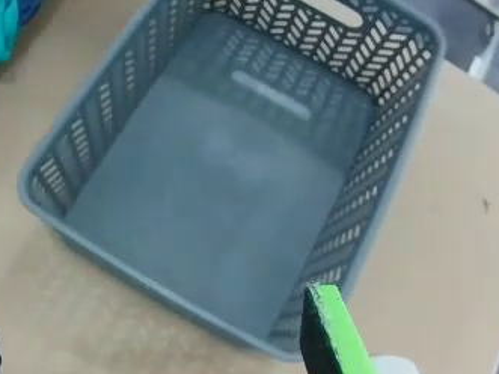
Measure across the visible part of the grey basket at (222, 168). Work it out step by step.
Physical size ≈ 22.1 cm
Edges: (110, 53), (385, 210)
Size in the image = sqrt((385 - 110)^2 + (210 - 53)^2) = 317 px
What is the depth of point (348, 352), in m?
0.107
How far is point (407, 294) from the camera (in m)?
0.466
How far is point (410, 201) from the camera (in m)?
0.498
